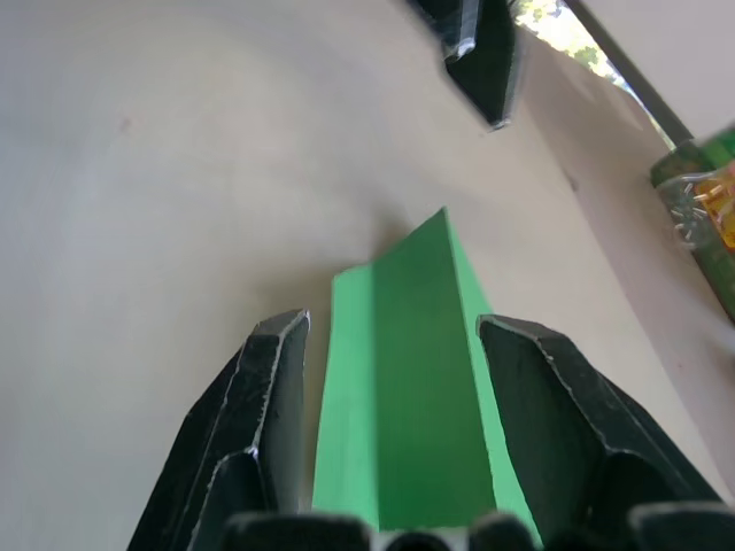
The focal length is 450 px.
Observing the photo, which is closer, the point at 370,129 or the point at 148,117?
the point at 148,117

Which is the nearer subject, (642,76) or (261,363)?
(261,363)

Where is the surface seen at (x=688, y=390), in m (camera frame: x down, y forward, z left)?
(0.068, 0.255, -0.184)

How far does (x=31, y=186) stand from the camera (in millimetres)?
132

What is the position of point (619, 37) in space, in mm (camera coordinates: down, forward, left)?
(-410, 772, -438)

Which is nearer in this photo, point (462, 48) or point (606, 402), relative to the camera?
point (606, 402)

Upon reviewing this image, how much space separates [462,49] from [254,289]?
0.100 m

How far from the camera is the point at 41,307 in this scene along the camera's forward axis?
11.6 cm

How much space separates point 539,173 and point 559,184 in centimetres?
2.2

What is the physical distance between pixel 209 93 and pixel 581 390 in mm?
193

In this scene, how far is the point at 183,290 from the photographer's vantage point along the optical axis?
5.52 inches

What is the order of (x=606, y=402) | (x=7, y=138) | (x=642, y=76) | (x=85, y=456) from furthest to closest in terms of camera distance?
(x=642, y=76), (x=7, y=138), (x=85, y=456), (x=606, y=402)

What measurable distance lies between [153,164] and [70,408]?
90 mm

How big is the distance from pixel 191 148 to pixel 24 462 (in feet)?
0.391

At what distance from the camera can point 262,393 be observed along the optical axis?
0.216 feet

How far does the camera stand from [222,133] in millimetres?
188

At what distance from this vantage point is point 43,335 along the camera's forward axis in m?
0.113

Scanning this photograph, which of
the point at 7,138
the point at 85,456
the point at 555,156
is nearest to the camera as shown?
the point at 85,456

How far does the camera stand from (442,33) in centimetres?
12.7

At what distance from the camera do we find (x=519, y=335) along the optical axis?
0.267 feet

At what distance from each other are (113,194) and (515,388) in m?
0.136

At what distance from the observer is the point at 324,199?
19.9 centimetres

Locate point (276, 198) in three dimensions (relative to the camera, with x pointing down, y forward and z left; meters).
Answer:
(-0.031, 0.185, 0.038)
